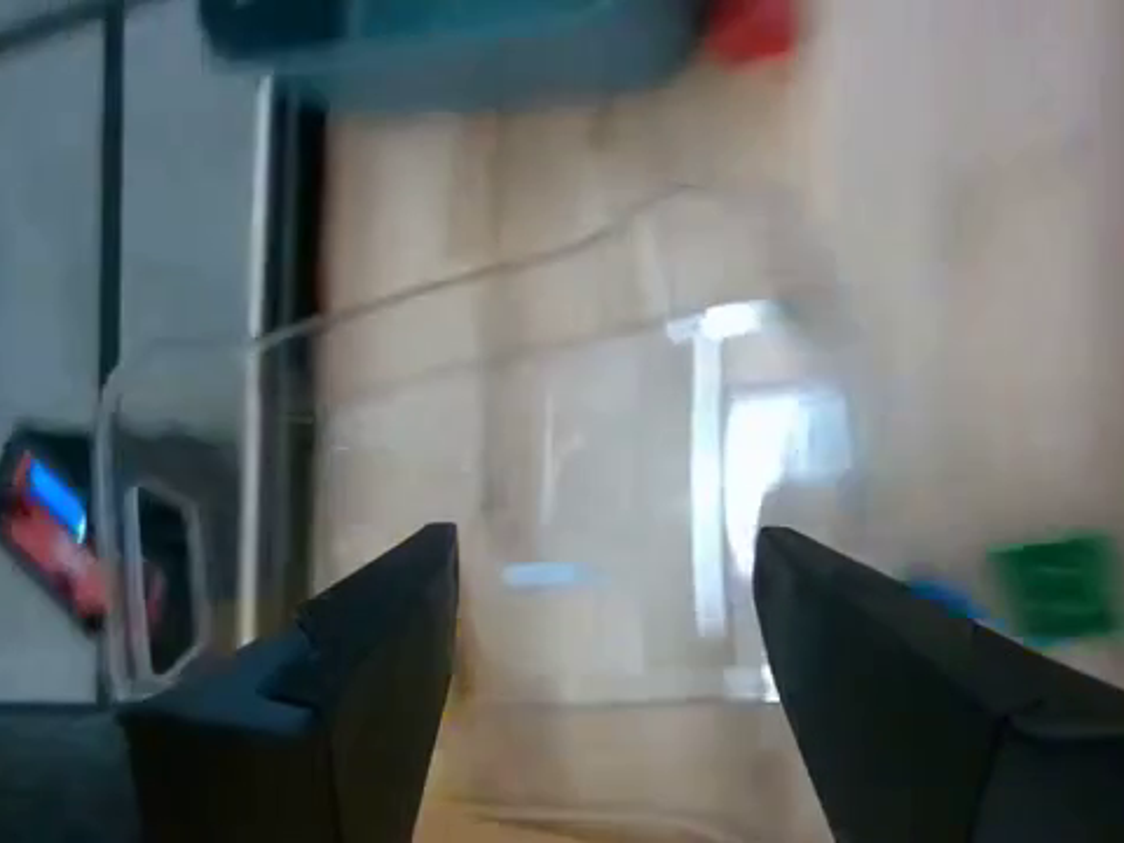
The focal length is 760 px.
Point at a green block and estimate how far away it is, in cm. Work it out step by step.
Location: (1059, 574)
Edge pixels: (1051, 541), (1060, 636)
Apparent size = √((1060 - 1051)² + (636 - 541)²) = 95 px
True size ≈ 2.7 cm
Depth = focal length · true size / apparent size = 760 · 2.7 / 95 = 21.6 cm
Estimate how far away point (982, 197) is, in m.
0.25
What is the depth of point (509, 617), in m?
0.32
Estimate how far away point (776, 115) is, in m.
0.28
